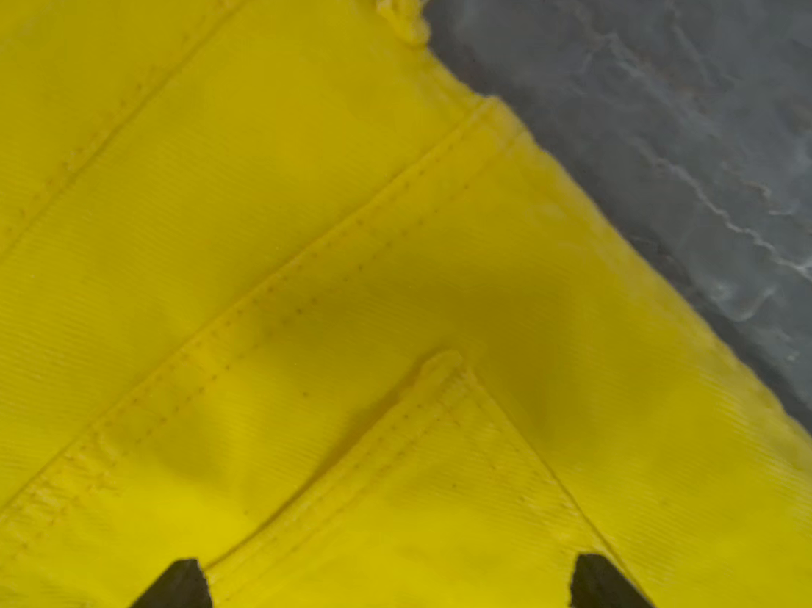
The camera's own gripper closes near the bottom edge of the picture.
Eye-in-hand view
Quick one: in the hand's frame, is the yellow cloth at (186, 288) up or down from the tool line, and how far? 4.4 cm up
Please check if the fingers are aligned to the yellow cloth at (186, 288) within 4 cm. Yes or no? No
